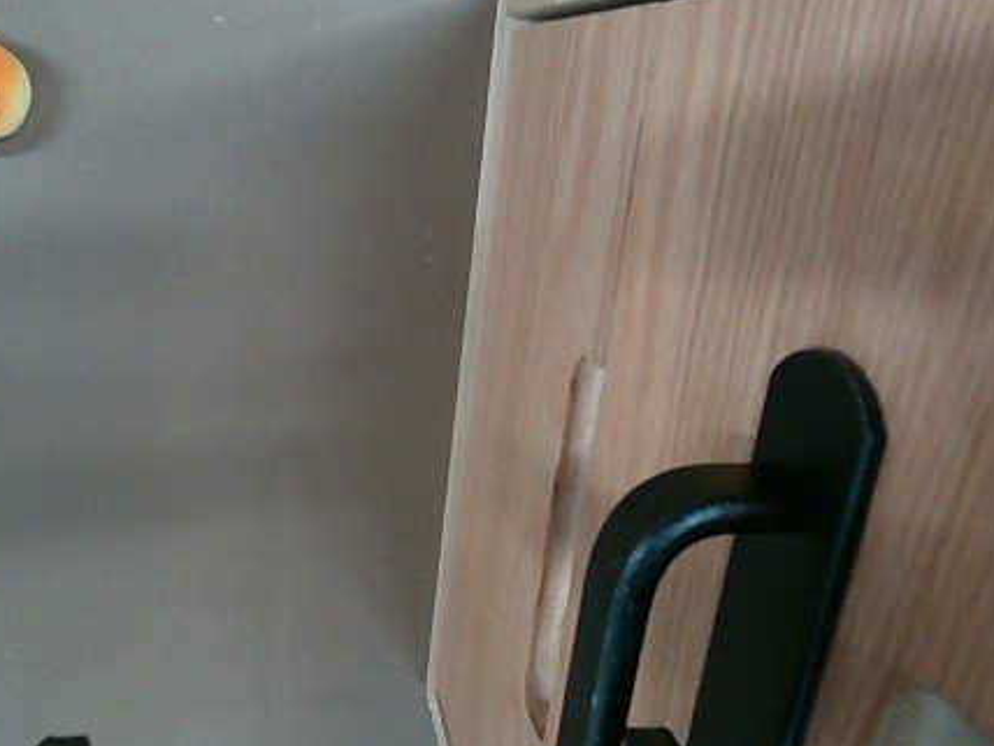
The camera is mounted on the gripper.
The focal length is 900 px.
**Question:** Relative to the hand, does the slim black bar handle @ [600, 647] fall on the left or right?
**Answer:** right

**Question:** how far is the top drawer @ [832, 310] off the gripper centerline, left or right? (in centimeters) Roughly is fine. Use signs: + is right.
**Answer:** +8

